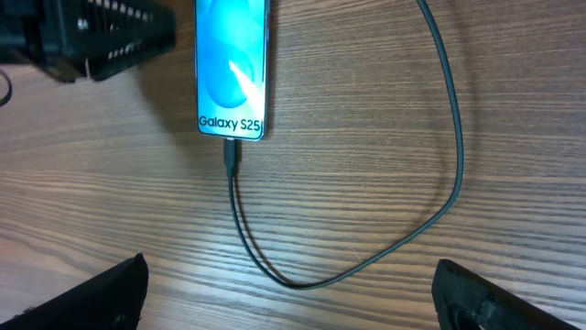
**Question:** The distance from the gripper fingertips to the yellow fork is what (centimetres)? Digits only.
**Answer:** Not found

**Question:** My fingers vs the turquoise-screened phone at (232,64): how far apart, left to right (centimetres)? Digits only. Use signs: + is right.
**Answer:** -4.9

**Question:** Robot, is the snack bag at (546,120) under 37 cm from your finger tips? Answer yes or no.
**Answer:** Snack bag not visible

